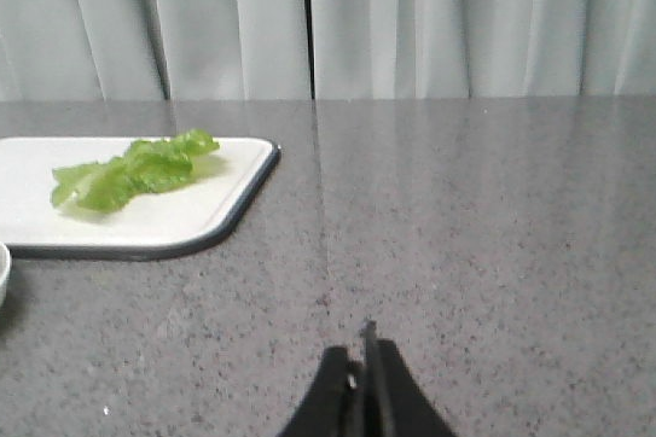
Moving straight along its axis, the tool tip reaches the level of the plate @ (178, 222) after 29.7 centimetres.
To bring the tool in line with the plate @ (178, 222), nudge it left.
